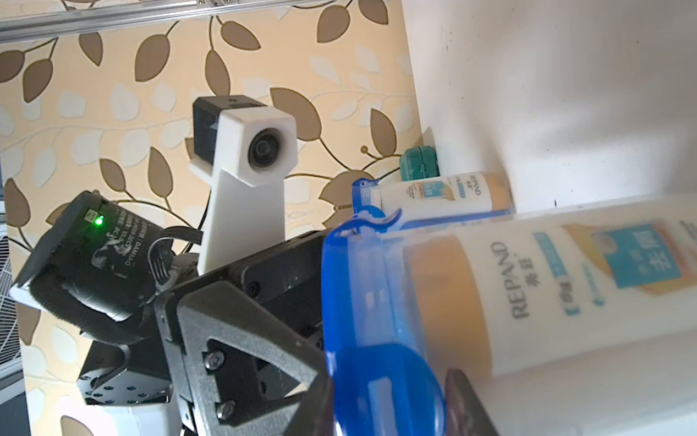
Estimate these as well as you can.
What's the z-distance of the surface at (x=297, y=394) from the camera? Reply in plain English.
It's about 17.3 centimetres away.
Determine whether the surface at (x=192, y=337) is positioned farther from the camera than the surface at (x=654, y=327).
Yes
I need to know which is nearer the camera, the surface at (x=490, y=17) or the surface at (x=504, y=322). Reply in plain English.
Closer: the surface at (x=504, y=322)
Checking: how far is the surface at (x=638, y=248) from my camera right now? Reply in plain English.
Its depth is about 10.8 centimetres.
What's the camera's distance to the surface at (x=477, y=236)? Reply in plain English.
I'd say 11.8 centimetres.
